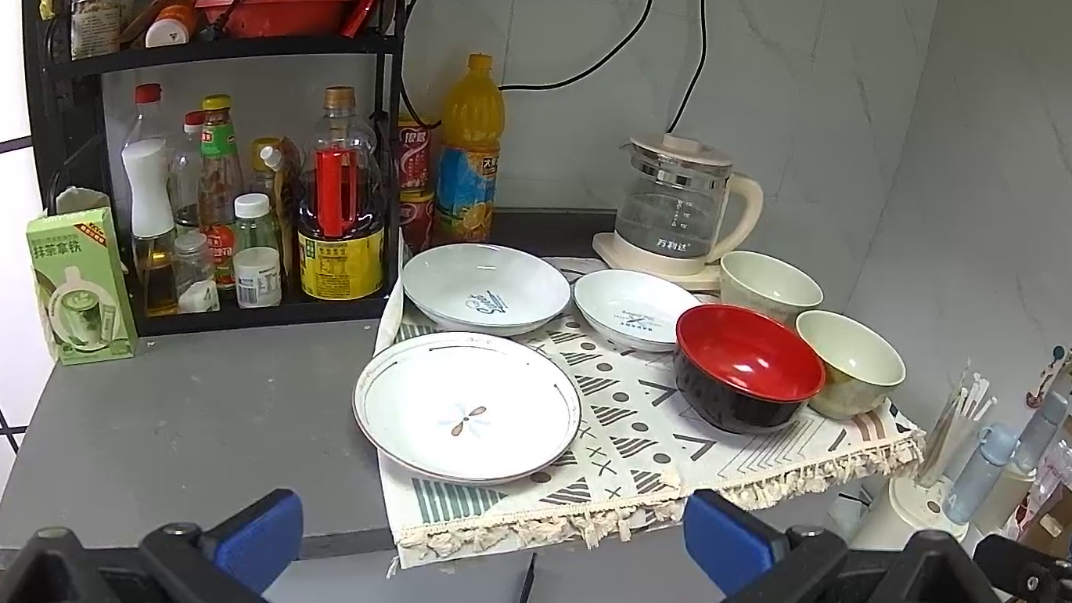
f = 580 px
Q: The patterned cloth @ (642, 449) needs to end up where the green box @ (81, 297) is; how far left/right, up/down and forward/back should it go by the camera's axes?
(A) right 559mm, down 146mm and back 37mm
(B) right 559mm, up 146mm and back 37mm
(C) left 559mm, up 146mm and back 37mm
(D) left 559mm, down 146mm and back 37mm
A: C
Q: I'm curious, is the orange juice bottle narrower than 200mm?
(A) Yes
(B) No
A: A
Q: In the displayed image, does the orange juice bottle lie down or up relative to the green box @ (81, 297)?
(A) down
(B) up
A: B
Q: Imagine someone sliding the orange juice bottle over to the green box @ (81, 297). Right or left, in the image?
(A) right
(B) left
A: B
